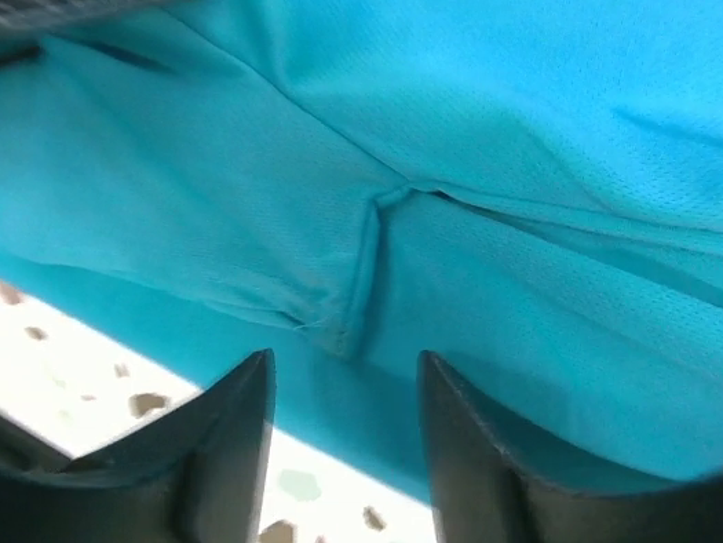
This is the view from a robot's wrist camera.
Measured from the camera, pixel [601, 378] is 0.14m away.
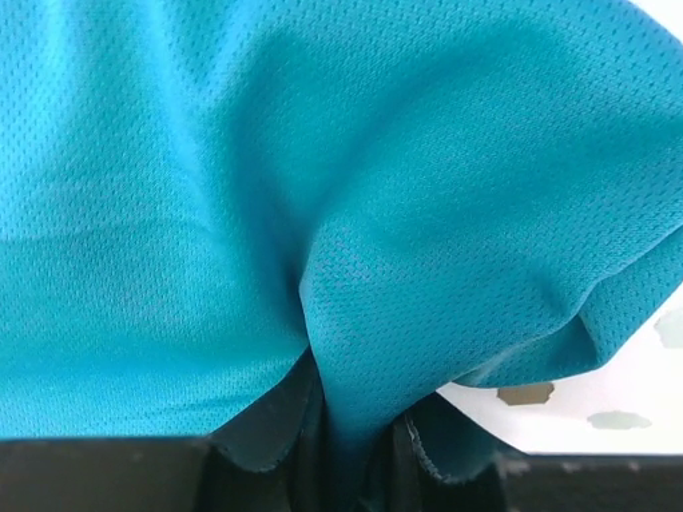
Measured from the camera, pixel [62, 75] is 0.11m away.
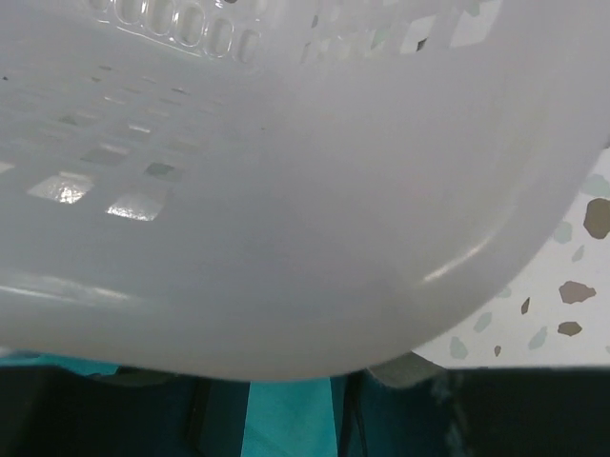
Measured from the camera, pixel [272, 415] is 0.17m away.
